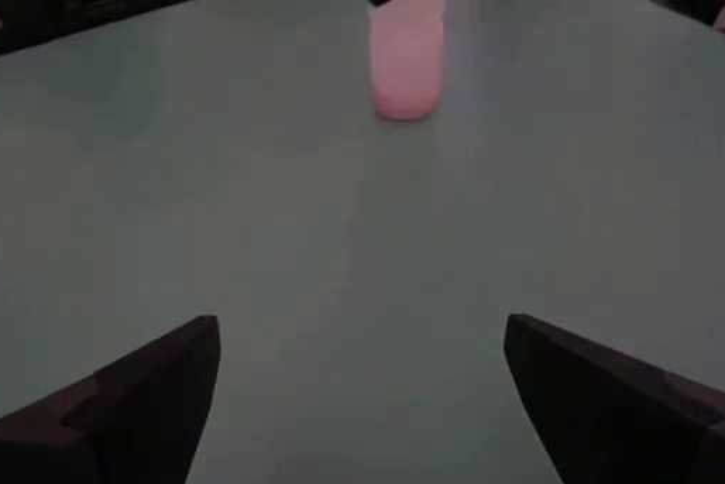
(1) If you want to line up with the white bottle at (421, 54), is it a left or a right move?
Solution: Should be right.
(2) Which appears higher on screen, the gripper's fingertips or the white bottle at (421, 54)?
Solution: The white bottle at (421, 54) is higher in the frame.
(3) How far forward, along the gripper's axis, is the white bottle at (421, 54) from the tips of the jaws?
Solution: The white bottle at (421, 54) is 5.0 in ahead.
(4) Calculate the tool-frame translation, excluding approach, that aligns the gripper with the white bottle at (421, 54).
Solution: It's 1.3 in right and 2.8 in up.
